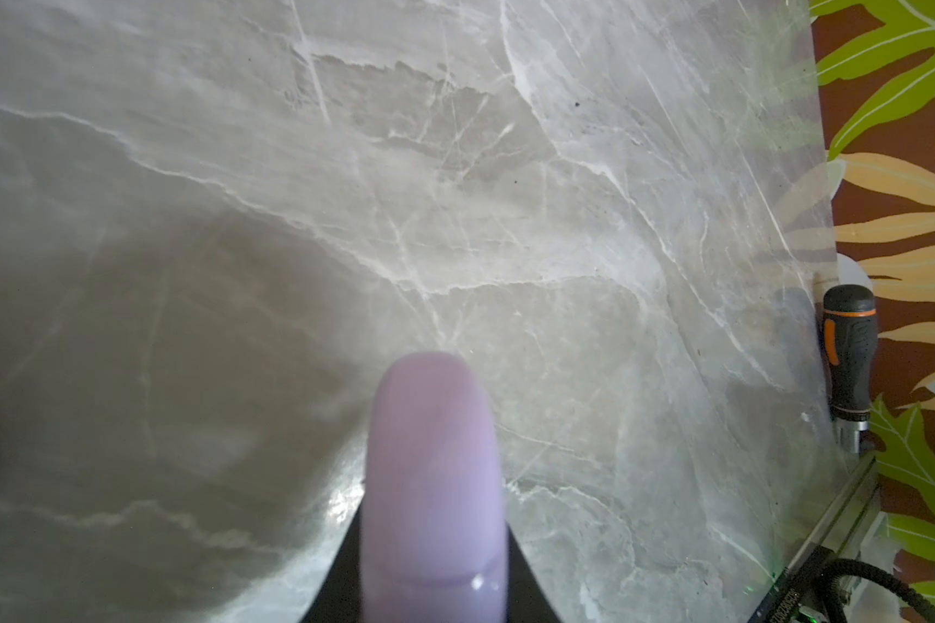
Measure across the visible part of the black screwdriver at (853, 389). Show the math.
Actual size ≈ 16.6 cm
Edges: (848, 284), (857, 453)
Size in the image = √((857 − 848)² + (453 − 284)²) = 169 px
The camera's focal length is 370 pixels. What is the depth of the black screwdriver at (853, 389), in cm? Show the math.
Depth = focal length × actual size / size in the image = 370 × 16.6 / 169 = 36.3 cm
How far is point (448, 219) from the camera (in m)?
0.14
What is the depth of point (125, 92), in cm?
9.6
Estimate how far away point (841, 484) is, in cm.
36.8
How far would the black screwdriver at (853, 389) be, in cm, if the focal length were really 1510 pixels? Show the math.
Depth = focal length × actual size / size in the image = 1510 × 16.6 / 169 = 148.3 cm
